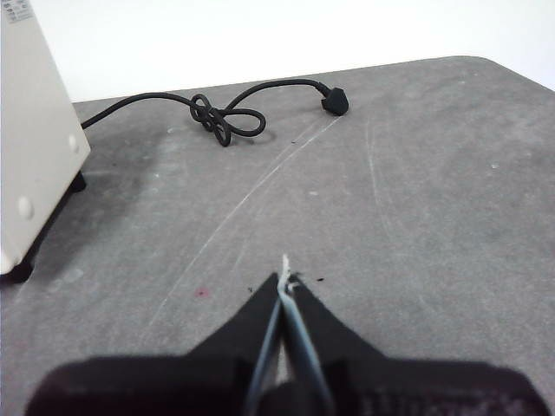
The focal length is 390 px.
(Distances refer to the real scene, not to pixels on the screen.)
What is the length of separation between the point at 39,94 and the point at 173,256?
0.191m

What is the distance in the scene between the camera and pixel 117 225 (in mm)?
366

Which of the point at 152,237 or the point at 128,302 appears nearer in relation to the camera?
the point at 128,302

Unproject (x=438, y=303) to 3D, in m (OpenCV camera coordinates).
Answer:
(0.101, 0.064, 0.257)

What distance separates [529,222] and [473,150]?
126mm

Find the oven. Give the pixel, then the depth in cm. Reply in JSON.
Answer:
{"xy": [30, 147], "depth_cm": 32.4}

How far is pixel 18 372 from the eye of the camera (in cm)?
24.4

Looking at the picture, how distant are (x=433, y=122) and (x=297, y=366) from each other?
451 millimetres

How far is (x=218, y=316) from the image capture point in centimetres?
26.7

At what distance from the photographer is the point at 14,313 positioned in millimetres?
286

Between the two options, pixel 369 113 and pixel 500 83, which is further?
pixel 500 83

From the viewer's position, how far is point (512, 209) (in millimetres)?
329

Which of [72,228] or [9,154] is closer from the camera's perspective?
[9,154]

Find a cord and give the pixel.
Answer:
[227,113]

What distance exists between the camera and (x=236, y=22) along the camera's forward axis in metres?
0.643

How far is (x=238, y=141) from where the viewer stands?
1.636 feet

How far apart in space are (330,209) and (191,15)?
45.8 centimetres

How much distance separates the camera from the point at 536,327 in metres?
0.237

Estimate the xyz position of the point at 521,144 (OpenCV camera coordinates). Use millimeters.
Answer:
(252, -66, 417)
